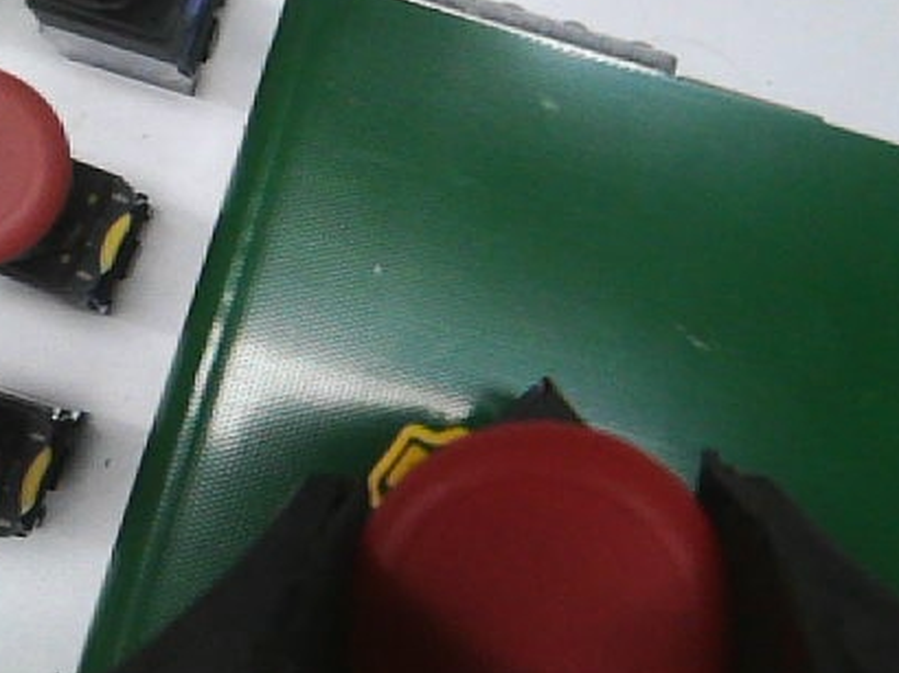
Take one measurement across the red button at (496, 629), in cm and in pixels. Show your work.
Physical size ≈ 3.7 cm
Edge pixels: (354, 629), (724, 629)
Apparent size = 724 - 354 = 370 px
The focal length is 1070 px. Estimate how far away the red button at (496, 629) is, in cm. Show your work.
Depth = focal length * physical size / apparent size = 1070 * 3.7 / 370 = 10.7 cm
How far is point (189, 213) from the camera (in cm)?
26.7
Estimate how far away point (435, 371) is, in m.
0.204
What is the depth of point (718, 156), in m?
0.217
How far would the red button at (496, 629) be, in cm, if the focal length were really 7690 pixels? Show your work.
Depth = focal length * physical size / apparent size = 7690 * 3.7 / 370 = 76.9 cm
